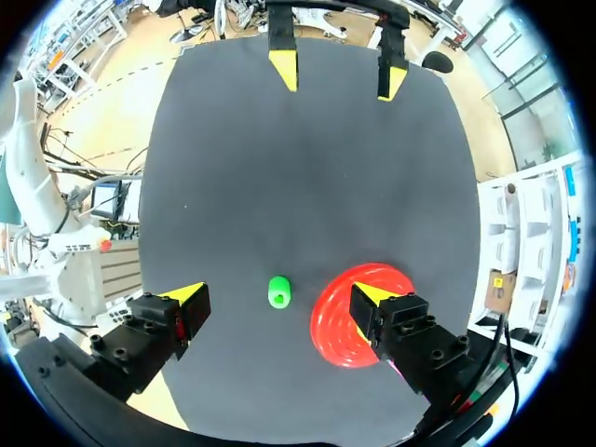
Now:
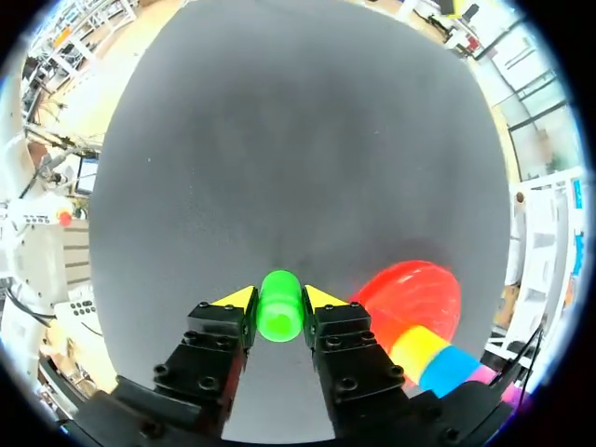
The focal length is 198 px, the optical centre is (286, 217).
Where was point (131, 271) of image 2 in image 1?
[181, 283]
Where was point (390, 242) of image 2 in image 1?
[352, 254]
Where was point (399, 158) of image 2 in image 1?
[360, 195]
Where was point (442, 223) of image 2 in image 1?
[397, 237]
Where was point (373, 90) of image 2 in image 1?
[342, 142]
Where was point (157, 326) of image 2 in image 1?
hidden
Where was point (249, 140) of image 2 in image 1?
[256, 194]
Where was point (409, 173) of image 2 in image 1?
[367, 205]
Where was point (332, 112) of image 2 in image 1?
[310, 167]
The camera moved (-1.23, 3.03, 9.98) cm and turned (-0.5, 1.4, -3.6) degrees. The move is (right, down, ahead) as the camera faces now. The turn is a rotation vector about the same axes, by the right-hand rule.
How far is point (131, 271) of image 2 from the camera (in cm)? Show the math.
Same point in image 1: (181, 283)
Lens distortion: too large to triangulate
Depth by eye ~ 14.5 cm
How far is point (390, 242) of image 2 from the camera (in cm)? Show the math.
Same point in image 1: (352, 254)
Lens distortion: too large to triangulate
Depth by eye ~ 15.8 cm
